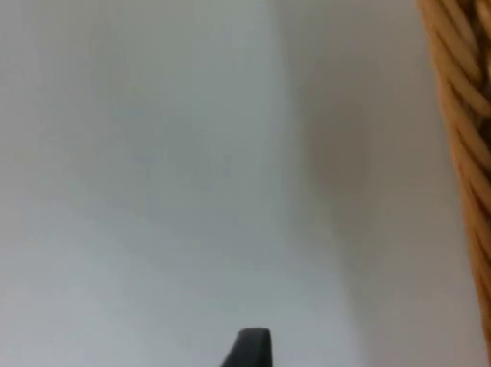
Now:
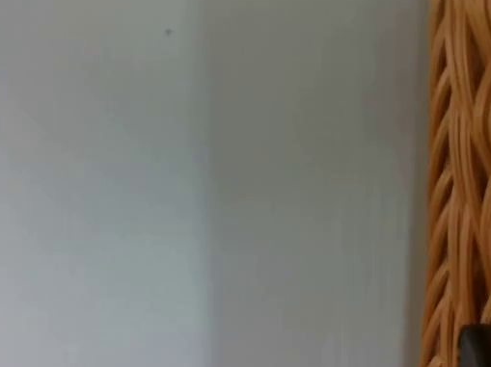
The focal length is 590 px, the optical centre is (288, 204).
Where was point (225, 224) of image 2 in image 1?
[322, 175]
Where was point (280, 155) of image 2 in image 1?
[370, 108]
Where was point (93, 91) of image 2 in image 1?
[206, 56]
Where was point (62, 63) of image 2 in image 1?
[181, 32]
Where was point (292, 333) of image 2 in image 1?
[392, 285]
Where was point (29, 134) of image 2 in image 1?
[156, 94]
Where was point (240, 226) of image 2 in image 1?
[336, 177]
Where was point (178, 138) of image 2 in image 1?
[278, 94]
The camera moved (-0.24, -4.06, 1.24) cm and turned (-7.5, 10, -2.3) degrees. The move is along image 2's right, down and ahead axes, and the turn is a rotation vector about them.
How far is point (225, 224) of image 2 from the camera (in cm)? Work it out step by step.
Match in image 1: (322, 175)
Lens distortion: small
With the camera's turn undone = (322, 175) rotated by (7.5, -10, 2.3) degrees = (221, 95)
Disparity in y = 95 − 224 = -129 px
Pixels from centre = 95 − 204 = -109 px
Depth = (focal length × move down − pixels from centre × move ahead) ÷ disparity = (590 × (-4.06) − (-109) × 1.24) ÷ (-129) = (-2395.4 − (-135.16)) ÷ (-129) = -2260.24 ÷ (-129) = 17.5 cm
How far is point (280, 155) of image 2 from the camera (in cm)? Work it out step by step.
Match in image 1: (370, 108)
Lens distortion: small
With the camera's turn undone = (370, 108) rotated by (7.5, -10, 2.3) degrees = (273, 29)
Disparity in y = 29 − 155 = -126 px
Pixels from centre = 29 − 204 = -175 px
Depth = (focal length × move down − pixels from centre × move ahead) ÷ disparity = (590 × (-4.06) − (-175) × 1.24) ÷ (-126) = (-2395.4 − (-217)) ÷ (-126) = -2178.4 ÷ (-126) = 17.3 cm
